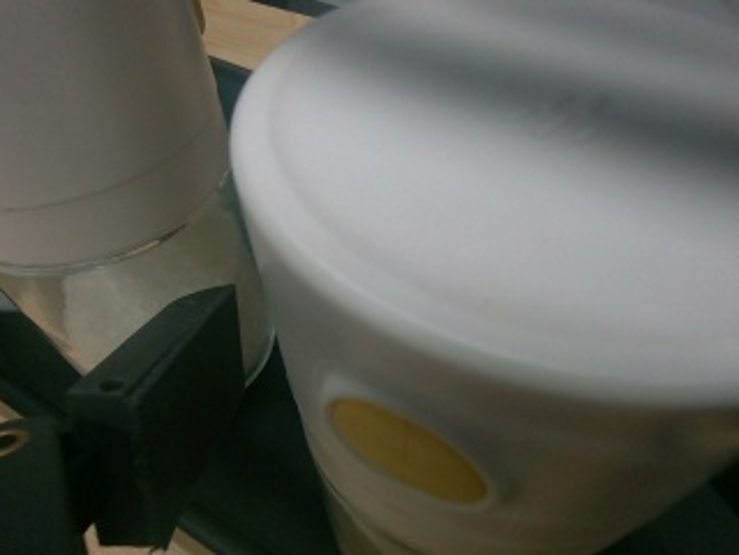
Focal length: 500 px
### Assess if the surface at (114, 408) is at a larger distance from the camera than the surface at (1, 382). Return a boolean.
false

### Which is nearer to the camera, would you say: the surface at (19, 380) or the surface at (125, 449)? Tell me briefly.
The surface at (125, 449) is nearer the lens.

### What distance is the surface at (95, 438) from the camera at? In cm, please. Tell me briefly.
Its depth is about 6.6 centimeters.

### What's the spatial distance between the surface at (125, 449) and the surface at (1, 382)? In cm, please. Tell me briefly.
About 17.3 centimeters apart.

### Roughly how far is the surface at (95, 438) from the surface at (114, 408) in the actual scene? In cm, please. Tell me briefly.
Best guess: 0.5 centimeters.

